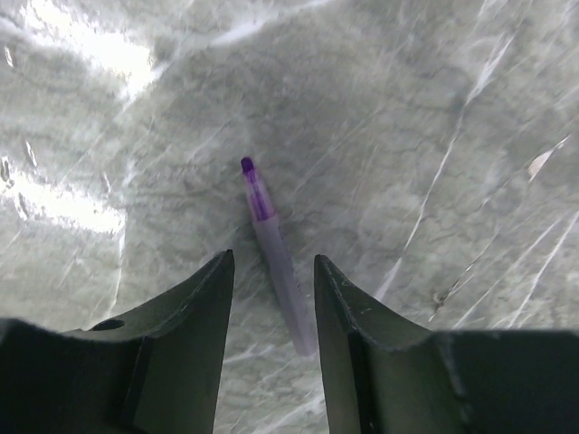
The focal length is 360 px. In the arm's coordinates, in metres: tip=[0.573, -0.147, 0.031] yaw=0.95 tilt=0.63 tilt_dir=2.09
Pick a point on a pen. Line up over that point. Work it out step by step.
Pen: pixel (264, 216)
Where the gripper would land: (273, 259)
Offset right in the picture ≈ -0.004 m
Offset up in the picture ≈ 0.019 m
Picture right, in the arm's axes = (cos(yaw), sin(yaw)) = (cos(0.95), sin(0.95)) = (0.582, 0.813)
Picture up, in the arm's axes = (-sin(yaw), cos(yaw)) = (-0.813, 0.582)
Move = offset right × picture right + offset up × picture up = -0.004 × (0.582, 0.813) + 0.019 × (-0.813, 0.582) = (-0.018, 0.008) m
Goal = tip + move = (0.573, -0.147) + (-0.018, 0.008) = (0.555, -0.139) m
Distance to move = √((-0.018)² + 0.008²) = 0.01970 m
Lined up already (within 0.02 m)? 0.01970 < 0.02, so yes
